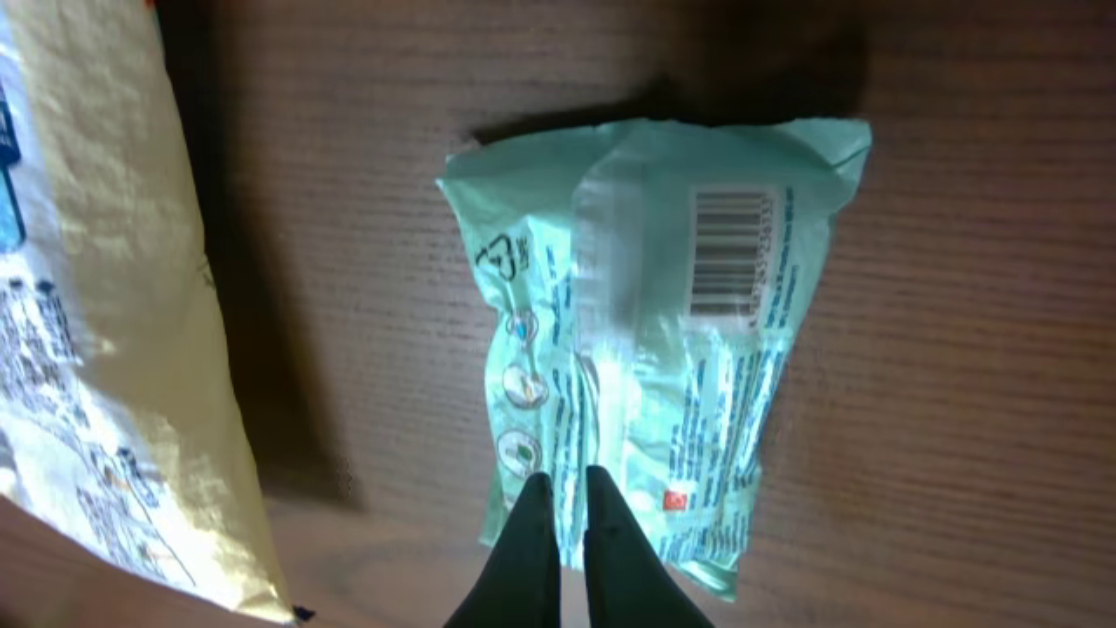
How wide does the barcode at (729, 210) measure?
1.3 centimetres
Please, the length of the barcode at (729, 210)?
2.4 centimetres
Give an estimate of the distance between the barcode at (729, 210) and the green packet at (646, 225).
1.5 centimetres
